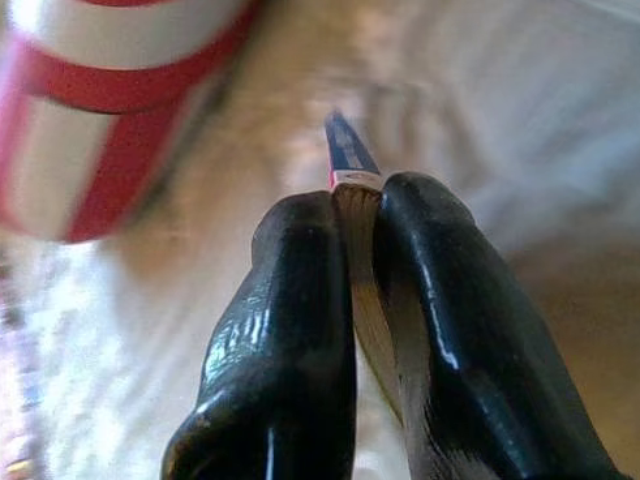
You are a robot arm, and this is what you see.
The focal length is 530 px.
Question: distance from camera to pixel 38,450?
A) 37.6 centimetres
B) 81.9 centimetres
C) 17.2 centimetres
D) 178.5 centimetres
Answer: B)

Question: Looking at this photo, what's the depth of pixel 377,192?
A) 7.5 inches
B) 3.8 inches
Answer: B)

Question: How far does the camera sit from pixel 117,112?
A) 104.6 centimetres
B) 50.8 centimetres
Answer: B)

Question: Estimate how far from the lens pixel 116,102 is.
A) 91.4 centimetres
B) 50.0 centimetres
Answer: B)

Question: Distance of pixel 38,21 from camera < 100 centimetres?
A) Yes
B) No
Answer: A)

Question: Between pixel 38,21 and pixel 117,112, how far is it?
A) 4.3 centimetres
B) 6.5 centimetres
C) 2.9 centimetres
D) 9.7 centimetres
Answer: D)

